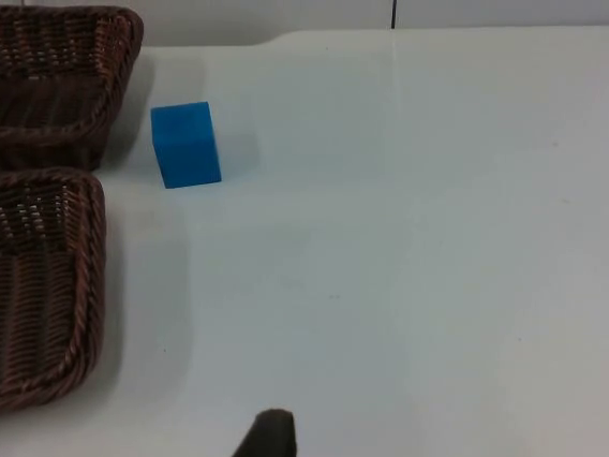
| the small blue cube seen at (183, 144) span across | 5 centimeters |
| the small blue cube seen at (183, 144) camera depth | 53 centimeters |
